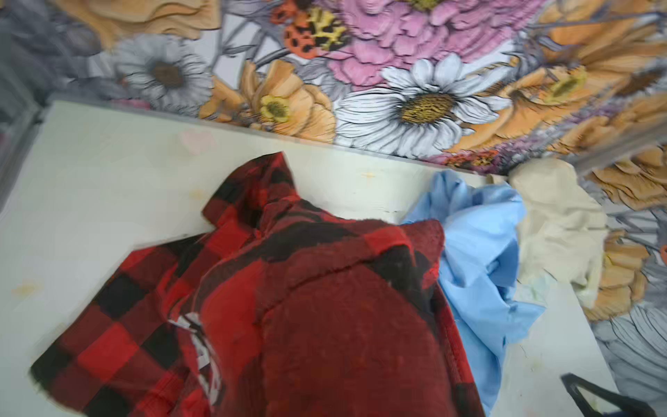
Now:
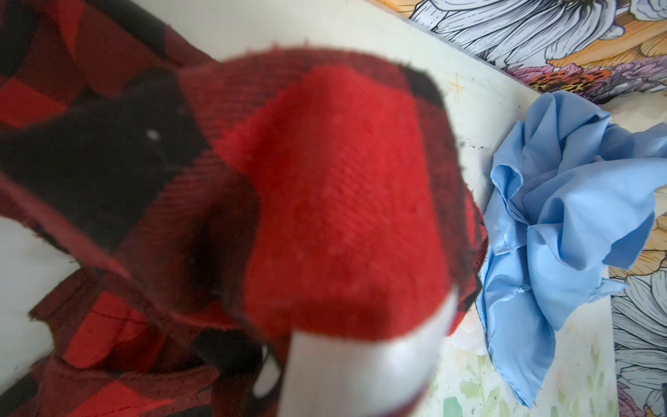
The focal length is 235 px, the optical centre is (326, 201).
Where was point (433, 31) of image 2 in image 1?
[351, 147]
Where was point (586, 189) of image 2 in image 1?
[453, 229]
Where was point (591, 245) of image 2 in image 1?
[467, 268]
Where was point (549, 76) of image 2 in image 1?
[453, 158]
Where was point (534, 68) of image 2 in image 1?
[437, 155]
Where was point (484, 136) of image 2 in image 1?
[396, 204]
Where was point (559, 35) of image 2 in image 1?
[433, 138]
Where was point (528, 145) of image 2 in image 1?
[432, 206]
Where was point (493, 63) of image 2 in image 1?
[405, 156]
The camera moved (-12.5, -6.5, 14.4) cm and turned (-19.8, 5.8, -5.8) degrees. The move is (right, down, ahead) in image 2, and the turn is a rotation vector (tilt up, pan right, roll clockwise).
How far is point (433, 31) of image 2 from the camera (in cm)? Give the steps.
In image 1: (351, 147)
Lens distortion: small, but non-square pixels can throw off triangulation
Depth ≈ 33.0 cm
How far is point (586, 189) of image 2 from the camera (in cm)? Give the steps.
In image 1: (453, 229)
Lens distortion: small
With the camera's turn undone = (453, 229) rotated by (19.8, -5.8, 5.8) degrees = (425, 159)
Parallax in x = 425 − 586 = -161 px
Pixels from centre = 425 − 326 = 99 px
Depth = (focal length × move right − pixels from centre × move ahead) / parallax = (235 × (-12.5) − 99 × 14.4) / (-161) = (-2937.5 − 1425.6) / (-161) = -4363.1 / (-161) = 27.1 cm
